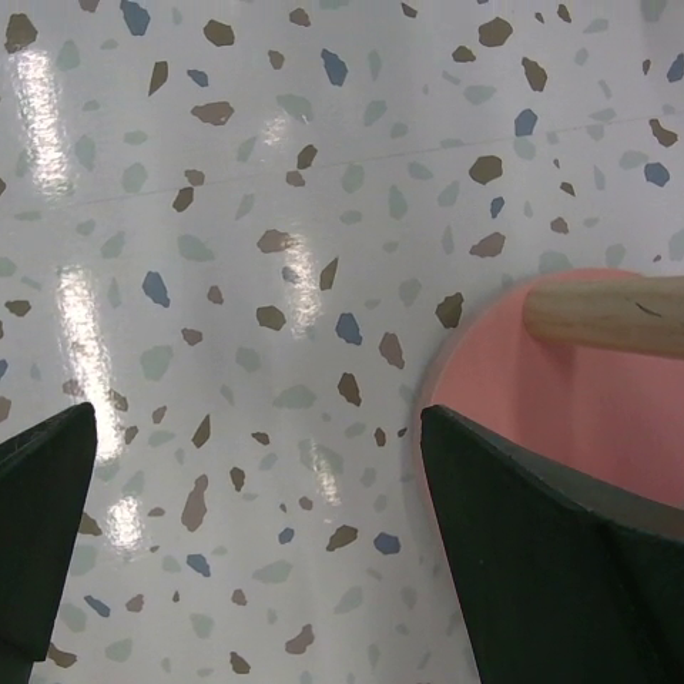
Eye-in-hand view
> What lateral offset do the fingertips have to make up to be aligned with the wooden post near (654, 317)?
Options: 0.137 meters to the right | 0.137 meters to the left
0.137 meters to the right
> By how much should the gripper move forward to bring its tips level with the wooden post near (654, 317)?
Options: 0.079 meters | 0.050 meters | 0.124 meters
0.050 meters
